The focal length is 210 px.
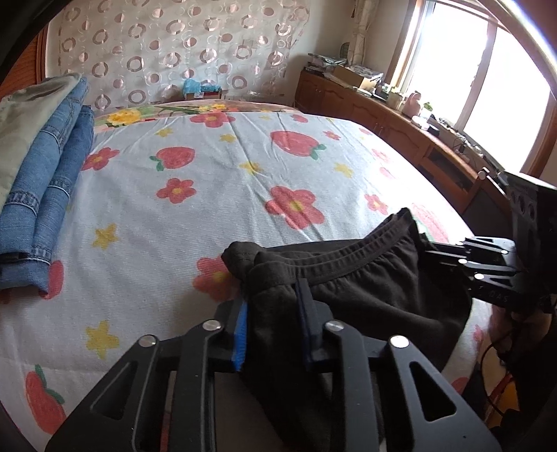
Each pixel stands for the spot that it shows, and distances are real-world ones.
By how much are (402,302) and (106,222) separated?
0.232 metres

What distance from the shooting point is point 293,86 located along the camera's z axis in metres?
1.694

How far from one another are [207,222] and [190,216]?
14mm

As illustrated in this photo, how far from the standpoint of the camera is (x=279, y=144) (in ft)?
0.826

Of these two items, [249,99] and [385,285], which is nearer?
[385,285]

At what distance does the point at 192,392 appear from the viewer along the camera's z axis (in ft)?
0.148

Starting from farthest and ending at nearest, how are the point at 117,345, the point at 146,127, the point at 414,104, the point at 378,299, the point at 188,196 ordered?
the point at 414,104, the point at 146,127, the point at 188,196, the point at 378,299, the point at 117,345

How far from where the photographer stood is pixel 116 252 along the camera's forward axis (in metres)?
0.118

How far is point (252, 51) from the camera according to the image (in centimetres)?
129.9

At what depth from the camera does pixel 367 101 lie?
116.5 cm

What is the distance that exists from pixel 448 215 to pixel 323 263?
28.1cm

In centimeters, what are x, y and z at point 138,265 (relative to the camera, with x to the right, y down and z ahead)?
(-8.5, 1.9, 11.7)

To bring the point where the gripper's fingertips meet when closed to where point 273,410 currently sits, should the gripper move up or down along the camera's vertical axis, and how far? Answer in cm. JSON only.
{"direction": "down", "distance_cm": 5.1}

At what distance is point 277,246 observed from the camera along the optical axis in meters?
0.151

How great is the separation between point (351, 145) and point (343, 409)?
0.350m

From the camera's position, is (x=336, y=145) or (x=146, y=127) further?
(x=336, y=145)

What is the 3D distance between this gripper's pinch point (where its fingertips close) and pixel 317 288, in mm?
28

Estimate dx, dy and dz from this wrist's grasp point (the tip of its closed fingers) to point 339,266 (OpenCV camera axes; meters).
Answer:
(0.045, -0.014, 0.009)

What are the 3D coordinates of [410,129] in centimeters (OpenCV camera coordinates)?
(80.9, -62.9, 97.3)

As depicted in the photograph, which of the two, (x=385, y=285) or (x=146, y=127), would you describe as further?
(x=146, y=127)

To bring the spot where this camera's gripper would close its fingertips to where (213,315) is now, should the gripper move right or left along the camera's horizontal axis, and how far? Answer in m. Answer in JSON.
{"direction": "left", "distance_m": 0.033}

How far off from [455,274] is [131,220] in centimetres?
27.8

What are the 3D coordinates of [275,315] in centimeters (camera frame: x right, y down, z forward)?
(0.1, 3.9, 10.1)

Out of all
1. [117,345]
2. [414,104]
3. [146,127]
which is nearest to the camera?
[117,345]

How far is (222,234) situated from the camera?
14.8 cm

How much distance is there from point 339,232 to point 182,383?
158 millimetres

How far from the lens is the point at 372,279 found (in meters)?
0.140
